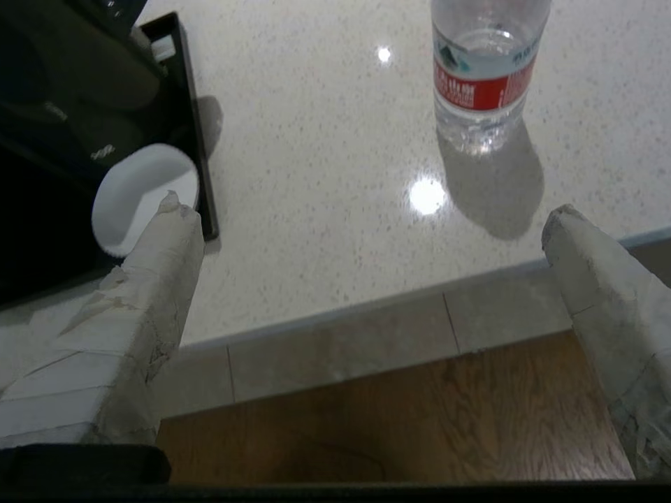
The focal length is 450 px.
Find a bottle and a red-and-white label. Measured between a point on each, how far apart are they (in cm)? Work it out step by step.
Bottle: at (486, 30), depth ≈ 22.1 cm
Red-and-white label: at (474, 95), depth ≈ 26.8 cm
Offset in the image plane ≈ 1.8 cm
Depth offset = 26.8 − 22.1 = 4.7 cm
Distance = √(offset in the image plane² + depth offset²) = √(1.8² + 4.7²) = 5.0 cm
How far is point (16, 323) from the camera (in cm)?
39.5
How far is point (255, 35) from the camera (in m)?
0.422
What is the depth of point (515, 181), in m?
0.328
